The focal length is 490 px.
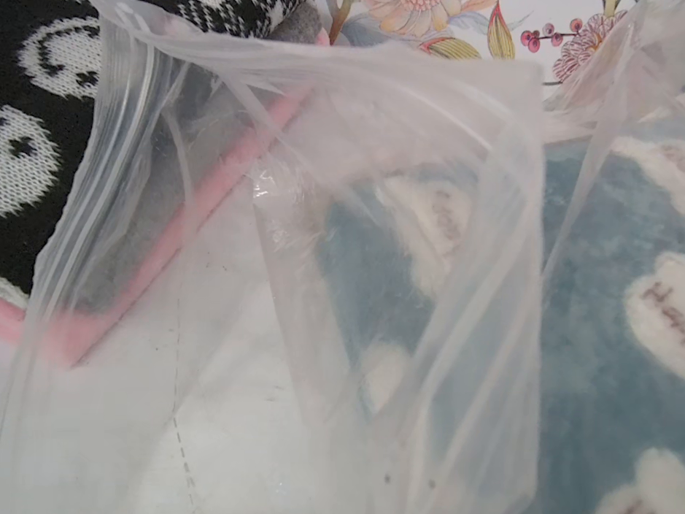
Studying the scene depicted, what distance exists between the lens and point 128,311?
1.000ft

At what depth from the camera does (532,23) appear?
18.14 inches

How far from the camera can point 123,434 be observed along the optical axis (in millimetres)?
253

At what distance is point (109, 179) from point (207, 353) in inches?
3.92

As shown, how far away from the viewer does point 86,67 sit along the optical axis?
0.277 meters

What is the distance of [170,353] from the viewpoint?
284 millimetres

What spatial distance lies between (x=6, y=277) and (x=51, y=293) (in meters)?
0.023

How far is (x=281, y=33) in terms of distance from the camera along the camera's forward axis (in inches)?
16.24

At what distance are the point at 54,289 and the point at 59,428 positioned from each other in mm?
71

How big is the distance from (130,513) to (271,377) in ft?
0.294

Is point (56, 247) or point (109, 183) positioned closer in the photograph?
point (56, 247)

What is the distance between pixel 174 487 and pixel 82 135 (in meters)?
0.167

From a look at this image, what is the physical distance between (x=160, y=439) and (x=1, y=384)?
0.101 metres

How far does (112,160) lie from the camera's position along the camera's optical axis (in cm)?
26.0

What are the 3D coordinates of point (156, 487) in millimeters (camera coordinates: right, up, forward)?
(-90, -104, 234)

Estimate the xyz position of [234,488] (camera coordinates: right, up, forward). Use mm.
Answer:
(-52, -105, 232)

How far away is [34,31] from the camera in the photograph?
28.8cm

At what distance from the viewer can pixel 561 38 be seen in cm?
45.6

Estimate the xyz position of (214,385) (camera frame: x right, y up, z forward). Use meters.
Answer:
(-0.070, -0.067, 0.270)
